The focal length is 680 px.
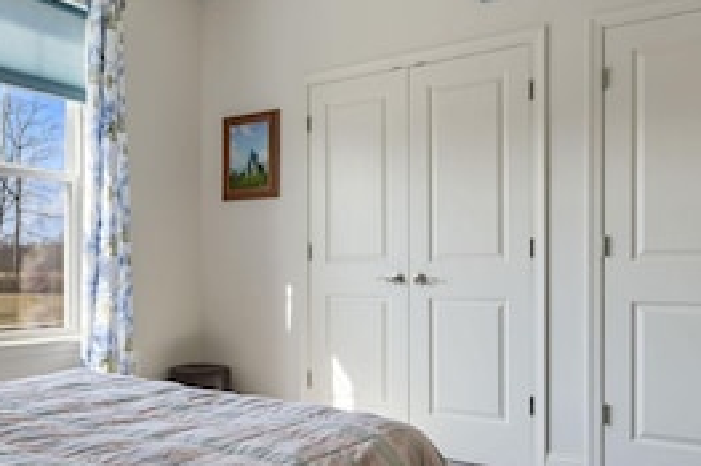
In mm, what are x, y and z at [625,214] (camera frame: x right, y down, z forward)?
(1180, -71, 3294)

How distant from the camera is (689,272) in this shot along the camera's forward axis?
3.16 metres

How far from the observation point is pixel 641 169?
129 inches

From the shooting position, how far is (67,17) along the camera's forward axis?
11.5ft

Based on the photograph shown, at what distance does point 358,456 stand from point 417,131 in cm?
251

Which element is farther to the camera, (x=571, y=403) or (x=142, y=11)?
(x=142, y=11)

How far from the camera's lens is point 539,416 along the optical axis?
3402 mm

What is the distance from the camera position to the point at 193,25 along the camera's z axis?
14.5ft

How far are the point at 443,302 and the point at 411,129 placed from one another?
0.95 m

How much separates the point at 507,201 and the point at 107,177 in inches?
82.0

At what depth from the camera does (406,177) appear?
3.81 meters

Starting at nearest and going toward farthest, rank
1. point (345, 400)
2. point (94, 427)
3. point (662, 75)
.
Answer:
point (94, 427)
point (662, 75)
point (345, 400)

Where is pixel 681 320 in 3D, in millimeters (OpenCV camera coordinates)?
(1368, 389, 3172)

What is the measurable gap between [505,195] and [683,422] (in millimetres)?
1262

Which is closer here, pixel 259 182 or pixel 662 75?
pixel 662 75

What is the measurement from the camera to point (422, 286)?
375cm

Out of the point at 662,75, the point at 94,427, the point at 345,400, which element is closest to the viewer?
the point at 94,427

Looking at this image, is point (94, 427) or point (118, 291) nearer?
point (94, 427)

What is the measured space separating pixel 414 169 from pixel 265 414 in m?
2.22

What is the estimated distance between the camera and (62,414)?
5.67 ft

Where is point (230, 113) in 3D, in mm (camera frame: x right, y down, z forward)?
(-813, -770, 4368)

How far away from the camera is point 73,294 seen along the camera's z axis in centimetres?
363

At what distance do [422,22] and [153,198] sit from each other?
184cm
